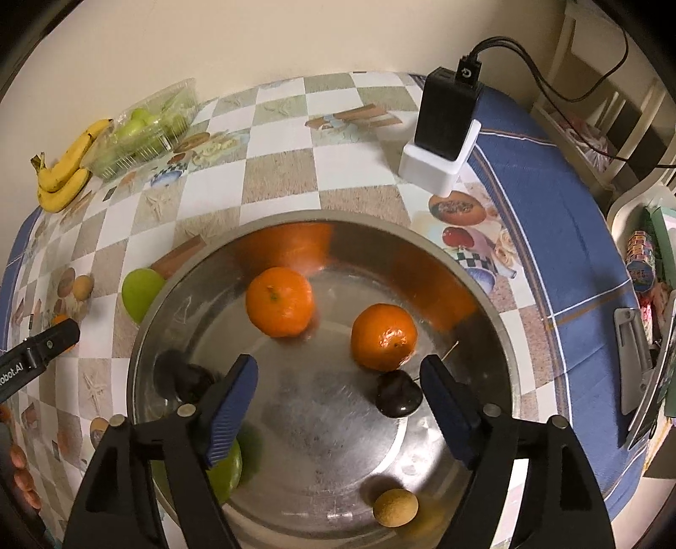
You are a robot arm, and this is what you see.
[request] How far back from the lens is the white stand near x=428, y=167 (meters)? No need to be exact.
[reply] About 0.18m
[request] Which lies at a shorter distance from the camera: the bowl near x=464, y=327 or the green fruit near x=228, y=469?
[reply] The green fruit
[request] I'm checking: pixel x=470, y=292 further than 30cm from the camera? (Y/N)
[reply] N
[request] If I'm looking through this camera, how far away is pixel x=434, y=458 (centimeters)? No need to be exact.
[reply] About 13cm
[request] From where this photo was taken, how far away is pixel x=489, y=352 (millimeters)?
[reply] About 128mm
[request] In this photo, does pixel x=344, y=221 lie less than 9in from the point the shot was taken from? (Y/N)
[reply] Y
